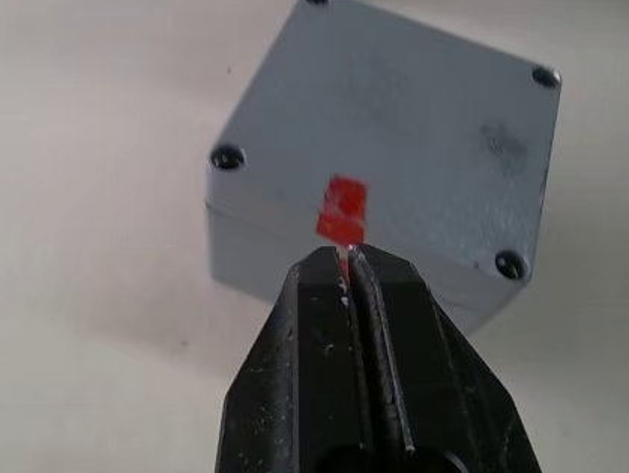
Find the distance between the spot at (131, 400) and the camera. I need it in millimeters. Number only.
156
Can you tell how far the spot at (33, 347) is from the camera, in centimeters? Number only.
15.9
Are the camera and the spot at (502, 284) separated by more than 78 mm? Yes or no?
yes
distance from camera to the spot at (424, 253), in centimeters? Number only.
12.6
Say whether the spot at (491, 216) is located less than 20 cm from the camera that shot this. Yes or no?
yes
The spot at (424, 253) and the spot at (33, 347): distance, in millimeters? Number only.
109
